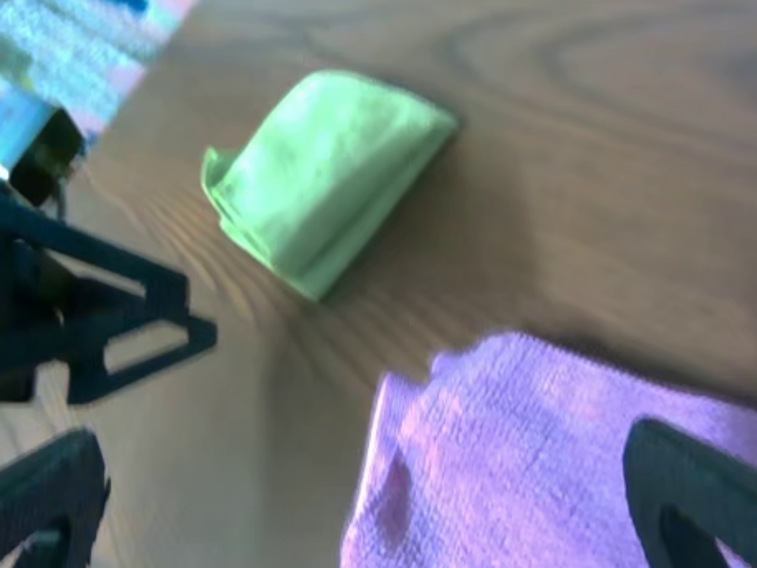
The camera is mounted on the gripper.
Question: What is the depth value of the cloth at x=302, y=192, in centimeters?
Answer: Approx. 36.0 cm

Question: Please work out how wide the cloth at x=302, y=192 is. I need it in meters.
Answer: Approx. 0.147 m

